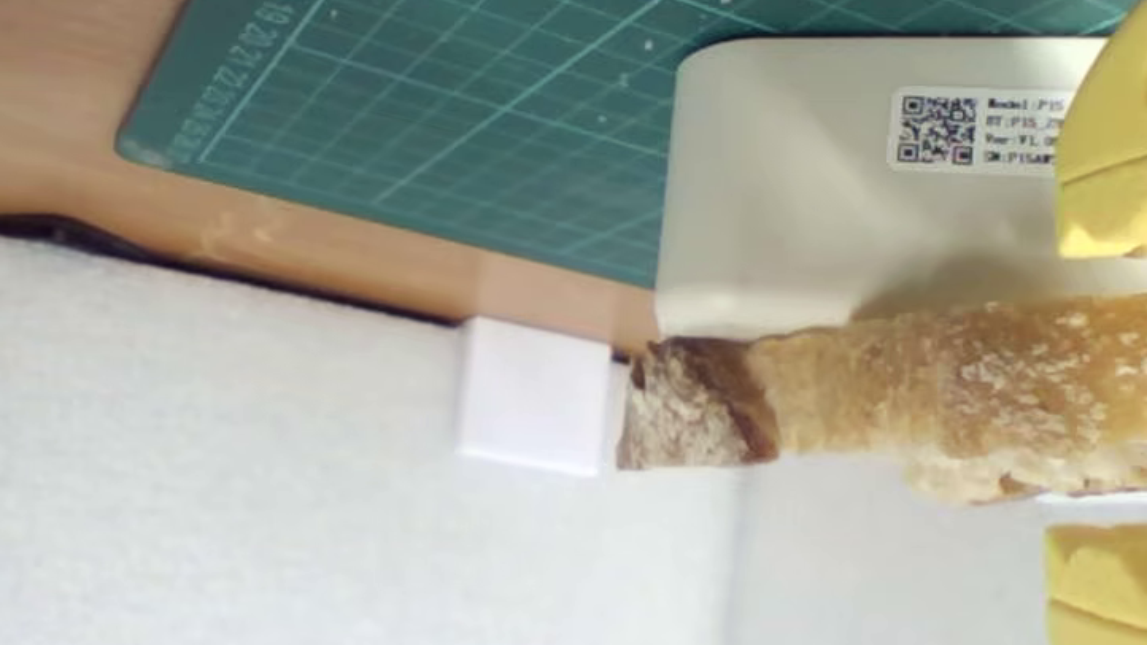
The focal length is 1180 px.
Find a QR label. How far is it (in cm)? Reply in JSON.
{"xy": [966, 127], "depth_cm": 23.2}
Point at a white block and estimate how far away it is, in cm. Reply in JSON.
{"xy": [536, 374], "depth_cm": 56.8}
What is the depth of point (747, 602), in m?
0.600
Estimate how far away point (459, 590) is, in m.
0.556
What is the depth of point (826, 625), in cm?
54.9
